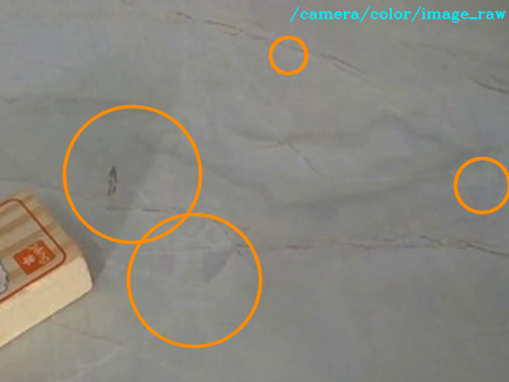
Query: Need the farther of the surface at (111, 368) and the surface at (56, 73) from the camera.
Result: The surface at (56, 73)
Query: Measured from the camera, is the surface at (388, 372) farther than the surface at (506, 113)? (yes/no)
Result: No
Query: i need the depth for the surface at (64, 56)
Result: 24.3 cm
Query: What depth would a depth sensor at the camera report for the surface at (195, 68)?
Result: 23.8 cm
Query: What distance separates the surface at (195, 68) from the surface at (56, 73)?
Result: 4.6 cm
